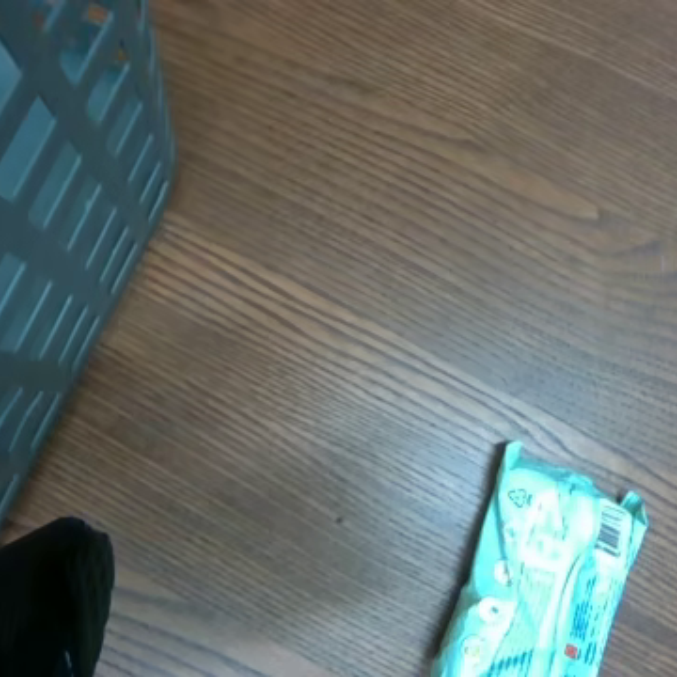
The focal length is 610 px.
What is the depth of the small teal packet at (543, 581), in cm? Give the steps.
Physical span ≈ 7.2 cm
Edges: (475, 558), (618, 606)
Apparent span = √((618 − 475)² + (606 − 558)²) = 151 px
Distance = focal length × physical span ÷ apparent span = 610 × 7.2 ÷ 151 = 29.1 cm
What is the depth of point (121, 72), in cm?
19.2
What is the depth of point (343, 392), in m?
0.318
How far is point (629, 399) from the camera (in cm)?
33.5
